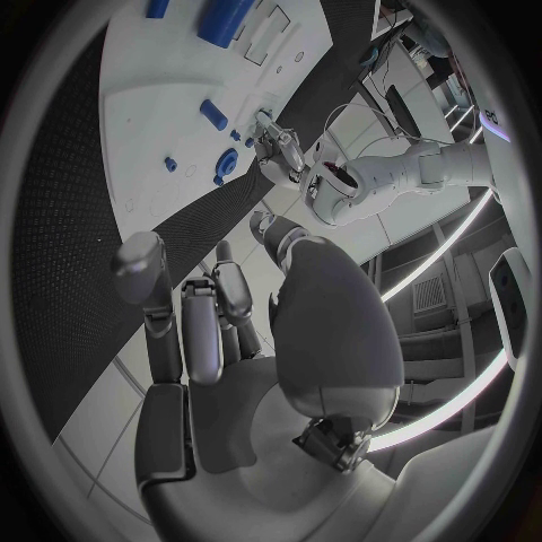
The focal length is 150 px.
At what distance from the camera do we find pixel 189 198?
0.882 ft

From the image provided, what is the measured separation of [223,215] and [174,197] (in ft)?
1.20

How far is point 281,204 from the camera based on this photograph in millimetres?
1467

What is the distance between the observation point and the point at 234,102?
16.3cm

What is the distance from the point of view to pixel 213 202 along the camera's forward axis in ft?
1.37

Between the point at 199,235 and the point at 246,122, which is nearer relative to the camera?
the point at 246,122

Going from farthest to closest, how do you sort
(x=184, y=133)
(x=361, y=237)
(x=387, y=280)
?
(x=387, y=280) > (x=361, y=237) > (x=184, y=133)

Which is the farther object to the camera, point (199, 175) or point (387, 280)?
point (387, 280)

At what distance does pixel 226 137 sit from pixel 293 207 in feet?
4.21

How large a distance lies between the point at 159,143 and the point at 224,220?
1.807 feet

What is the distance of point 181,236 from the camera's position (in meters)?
0.37

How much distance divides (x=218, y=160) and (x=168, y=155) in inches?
5.32

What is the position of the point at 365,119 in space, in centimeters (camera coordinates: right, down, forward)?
(74.7, -91.0, 77.9)

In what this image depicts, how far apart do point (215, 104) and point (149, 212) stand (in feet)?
0.52

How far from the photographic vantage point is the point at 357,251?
4.074 ft

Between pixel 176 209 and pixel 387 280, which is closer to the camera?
pixel 176 209

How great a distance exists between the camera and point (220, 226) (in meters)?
0.67

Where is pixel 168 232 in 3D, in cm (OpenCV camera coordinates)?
(-21.8, -6.9, 29.8)

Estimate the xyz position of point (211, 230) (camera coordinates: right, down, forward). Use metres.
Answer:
(-0.221, -0.129, 0.593)

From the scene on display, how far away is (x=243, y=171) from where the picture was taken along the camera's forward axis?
1.343 feet

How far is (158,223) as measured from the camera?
0.23 metres

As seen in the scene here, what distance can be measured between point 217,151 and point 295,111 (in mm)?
310

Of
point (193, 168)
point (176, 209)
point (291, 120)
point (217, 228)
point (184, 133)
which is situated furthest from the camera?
point (217, 228)
